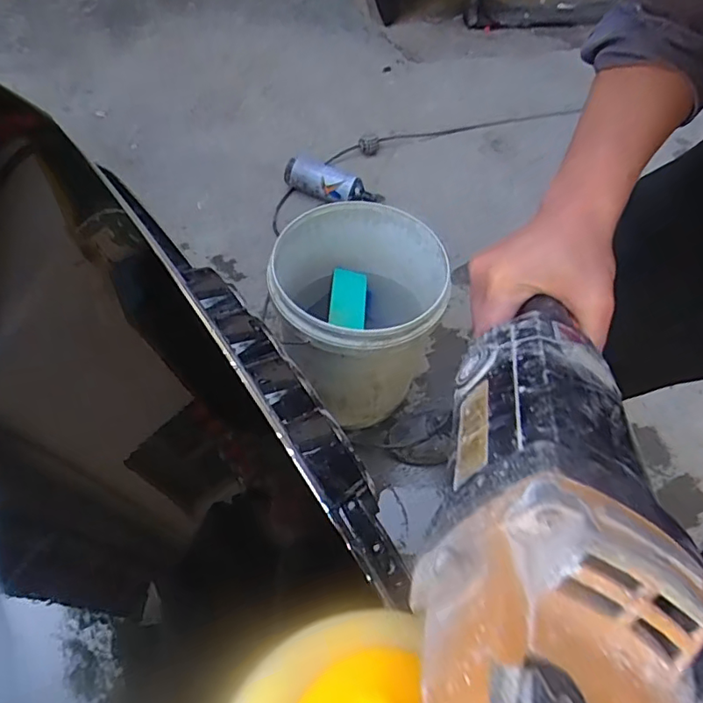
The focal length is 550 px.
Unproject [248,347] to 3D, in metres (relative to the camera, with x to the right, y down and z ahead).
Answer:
(-0.094, -0.004, 0.503)

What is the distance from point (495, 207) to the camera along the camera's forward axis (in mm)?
1899

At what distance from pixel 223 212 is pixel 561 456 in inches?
62.99

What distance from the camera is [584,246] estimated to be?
36.9 centimetres

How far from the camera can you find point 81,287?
1.25m

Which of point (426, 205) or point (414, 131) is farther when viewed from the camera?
point (414, 131)

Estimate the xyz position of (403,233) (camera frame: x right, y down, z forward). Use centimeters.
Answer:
(10.6, -23.9, 111.3)

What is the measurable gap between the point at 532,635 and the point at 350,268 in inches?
41.72

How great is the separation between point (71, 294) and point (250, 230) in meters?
0.54

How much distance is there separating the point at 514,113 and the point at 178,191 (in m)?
1.40

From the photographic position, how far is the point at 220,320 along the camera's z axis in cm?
49.1

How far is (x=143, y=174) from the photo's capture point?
172.0 centimetres

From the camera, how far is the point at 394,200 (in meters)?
1.78

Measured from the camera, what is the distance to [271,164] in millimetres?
1858

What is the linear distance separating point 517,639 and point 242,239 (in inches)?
59.74

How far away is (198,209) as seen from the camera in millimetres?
1658

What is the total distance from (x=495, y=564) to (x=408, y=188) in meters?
1.77

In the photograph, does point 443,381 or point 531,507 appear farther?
point 443,381

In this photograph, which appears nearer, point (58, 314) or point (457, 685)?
point (457, 685)

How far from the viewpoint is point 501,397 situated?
0.26m

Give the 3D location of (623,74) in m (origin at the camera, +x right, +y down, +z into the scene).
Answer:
(0.204, -0.208, 0.413)

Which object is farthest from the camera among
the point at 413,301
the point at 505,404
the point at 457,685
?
the point at 413,301

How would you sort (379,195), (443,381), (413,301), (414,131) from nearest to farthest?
(413,301) → (443,381) → (379,195) → (414,131)
